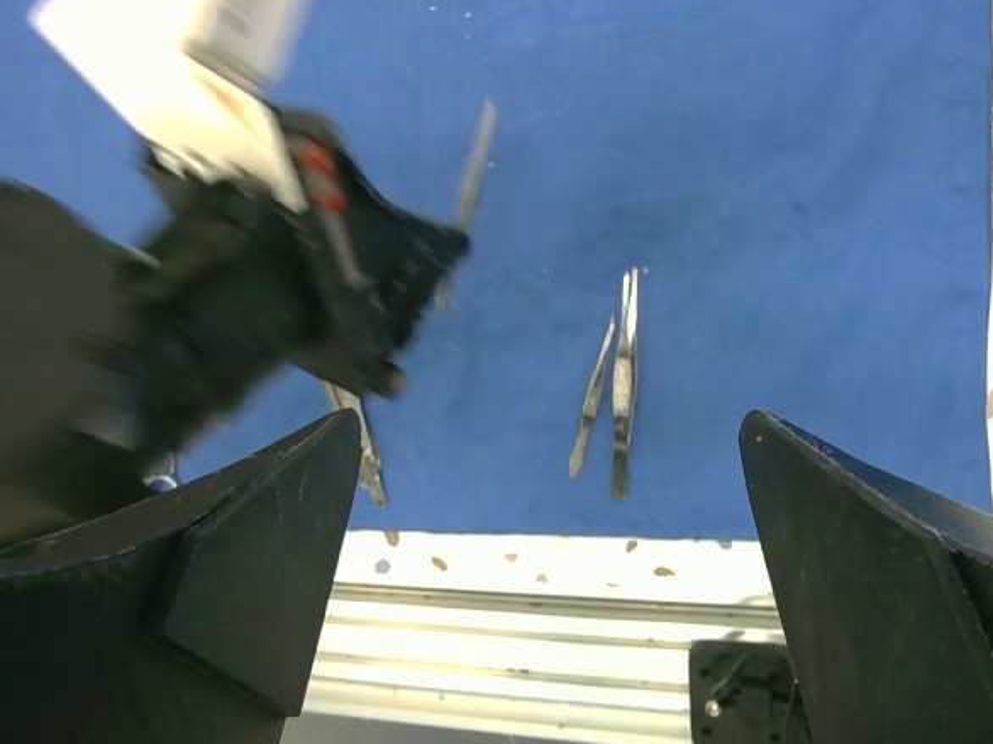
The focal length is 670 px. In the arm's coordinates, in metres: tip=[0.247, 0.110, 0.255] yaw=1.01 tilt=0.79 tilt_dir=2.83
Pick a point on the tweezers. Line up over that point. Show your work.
Tweezers: pixel (631, 285)
Going straight down, the gripper lands at: (656, 333)
Gap right in the image ≈ -0.015 m
Gap up in the image ≈ 0.027 m
Image right, in the arm's axes = (cos(yaw), sin(yaw)) = (cos(1.01), sin(1.01)) = (0.532, 0.847)
Image up, in the arm's axes = (-sin(yaw), cos(yaw)) = (-0.847, 0.532)
Move = gap right × image right + gap up × image up = -0.015 × (0.532, 0.847) + 0.027 × (-0.847, 0.532) = (-0.031, 0.002) m
Target = tip + move = (0.247, 0.110) + (-0.031, 0.002) = (0.216, 0.112) m
Length of the move = √((-0.031)² + 0.002²) = 0.031 m
Already lined up (within 0.02 m)? 0.031 ≥ 0.02, so no
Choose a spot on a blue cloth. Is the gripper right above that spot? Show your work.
Blue cloth: pixel (748, 112)
Going straight down, the gripper lands at: (656, 333)
Gap right in the image ≈ 0.046 m
Gap up in the image ≈ 0.118 m
Image right, in the arm's axes = (cos(yaw), sin(yaw)) = (cos(1.01), sin(1.01)) = (0.532, 0.847)
Image up, in the arm's axes = (-sin(yaw), cos(yaw)) = (-0.847, 0.532)
Move = gap right × image right + gap up × image up = 0.046 × (0.532, 0.847) + 0.118 × (-0.847, 0.532) = (-0.075, 0.102) m
Target = tip + move = (0.247, 0.110) + (-0.075, 0.102) = (0.172, 0.212) m
Length of the move = √((-0.075)² + 0.102²) = 0.127 m
Lined up (within 0.02 m)? 0.127 ≥ 0.02, so no
